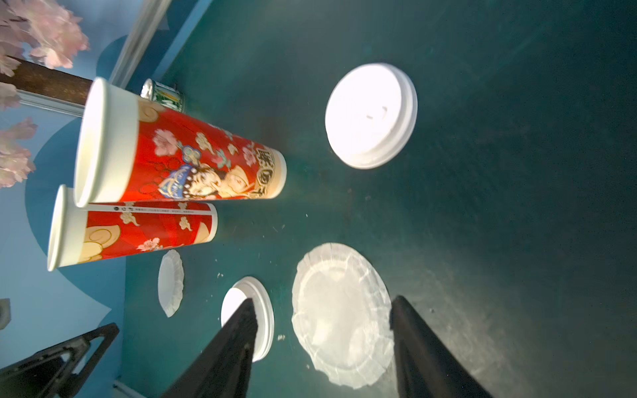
The breadth of the white lid at (372, 104) is about 87 millimetres.
Between the tin can at (158, 93) and the white lid at (372, 104), the one lying at greater depth is the tin can.
